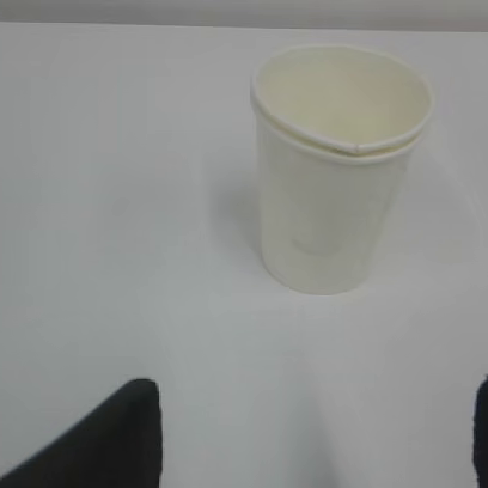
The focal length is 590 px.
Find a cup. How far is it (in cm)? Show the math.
Location: (341, 110)
Edges: (342, 46), (342, 291)
Apparent size = 291 − 46 = 245 px
True size ≈ 10.4 cm
Distance from the camera = focal length × true size ÷ apparent size = 590 × 10.4 ÷ 245 = 25.0 cm
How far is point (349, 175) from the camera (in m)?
0.207
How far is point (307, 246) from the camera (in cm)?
24.2
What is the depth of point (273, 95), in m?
0.229
